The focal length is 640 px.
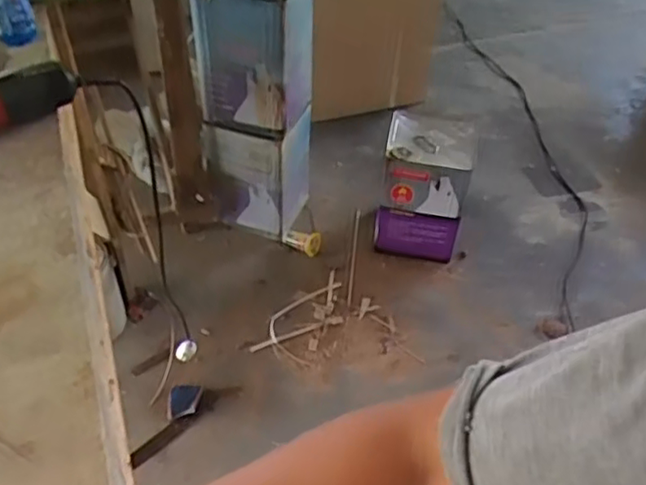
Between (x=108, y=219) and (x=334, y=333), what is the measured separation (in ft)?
2.07

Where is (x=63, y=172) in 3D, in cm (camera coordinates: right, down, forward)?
(-33.3, -8.9, 84.8)

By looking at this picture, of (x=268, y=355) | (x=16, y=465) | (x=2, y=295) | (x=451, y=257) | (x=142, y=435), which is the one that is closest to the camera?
(x=16, y=465)

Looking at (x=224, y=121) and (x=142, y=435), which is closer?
(x=142, y=435)

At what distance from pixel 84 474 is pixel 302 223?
1.59 meters

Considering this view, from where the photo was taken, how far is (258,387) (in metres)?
1.55

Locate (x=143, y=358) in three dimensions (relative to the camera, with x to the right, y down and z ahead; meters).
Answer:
(-0.454, 0.295, 1.631)

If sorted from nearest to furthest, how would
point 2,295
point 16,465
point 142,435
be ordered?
point 16,465
point 2,295
point 142,435

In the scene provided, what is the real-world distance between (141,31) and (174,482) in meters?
1.71

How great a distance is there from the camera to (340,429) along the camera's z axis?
357mm

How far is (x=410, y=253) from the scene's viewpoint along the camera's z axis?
1865 millimetres

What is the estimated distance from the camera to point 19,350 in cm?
62.8

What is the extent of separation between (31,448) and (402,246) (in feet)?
4.54

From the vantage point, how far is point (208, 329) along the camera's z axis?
1.68m

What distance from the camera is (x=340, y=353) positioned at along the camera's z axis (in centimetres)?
161.7

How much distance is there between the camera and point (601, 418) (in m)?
0.26

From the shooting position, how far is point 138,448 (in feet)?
4.77

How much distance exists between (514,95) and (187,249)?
4.747 feet

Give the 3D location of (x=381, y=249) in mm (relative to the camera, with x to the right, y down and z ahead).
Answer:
(173, 23, 1881)

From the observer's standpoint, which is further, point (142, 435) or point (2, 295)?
point (142, 435)

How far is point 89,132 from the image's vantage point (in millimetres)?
1398

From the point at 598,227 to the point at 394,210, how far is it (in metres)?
0.74
